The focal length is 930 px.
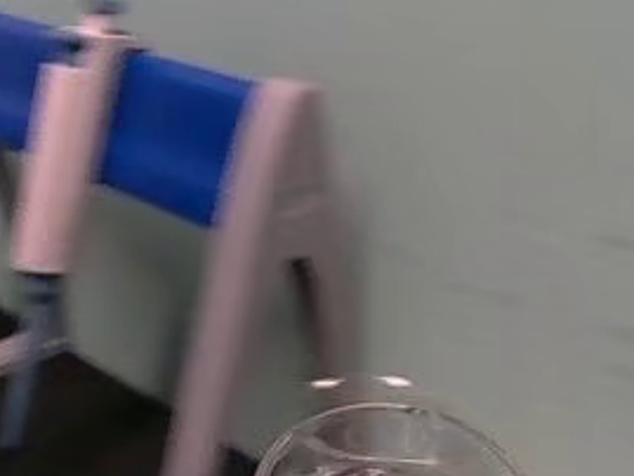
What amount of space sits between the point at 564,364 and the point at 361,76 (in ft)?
0.584

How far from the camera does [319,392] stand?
48.0cm

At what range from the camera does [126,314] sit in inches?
26.29

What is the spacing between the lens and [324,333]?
0.477 metres

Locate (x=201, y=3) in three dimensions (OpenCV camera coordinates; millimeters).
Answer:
(-67, -137, 545)

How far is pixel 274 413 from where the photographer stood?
593mm

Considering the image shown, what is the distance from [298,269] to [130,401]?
264 millimetres

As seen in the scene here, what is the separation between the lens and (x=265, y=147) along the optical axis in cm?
39.7

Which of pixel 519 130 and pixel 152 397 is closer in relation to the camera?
pixel 519 130

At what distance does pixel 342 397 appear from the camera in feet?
1.582

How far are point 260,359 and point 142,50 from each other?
8.55 inches

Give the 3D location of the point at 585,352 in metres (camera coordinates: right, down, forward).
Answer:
(0.128, 0.054, 0.437)

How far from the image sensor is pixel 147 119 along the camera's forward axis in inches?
17.67

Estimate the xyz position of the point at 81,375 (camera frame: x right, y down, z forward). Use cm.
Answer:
(-17.2, 10.1, 68.5)

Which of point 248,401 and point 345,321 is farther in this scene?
point 248,401

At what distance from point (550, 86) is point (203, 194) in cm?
16.5

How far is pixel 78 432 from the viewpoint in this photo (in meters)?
0.617

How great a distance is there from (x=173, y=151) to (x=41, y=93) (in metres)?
0.102

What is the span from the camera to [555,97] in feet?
1.364

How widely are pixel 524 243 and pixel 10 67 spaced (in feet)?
0.954
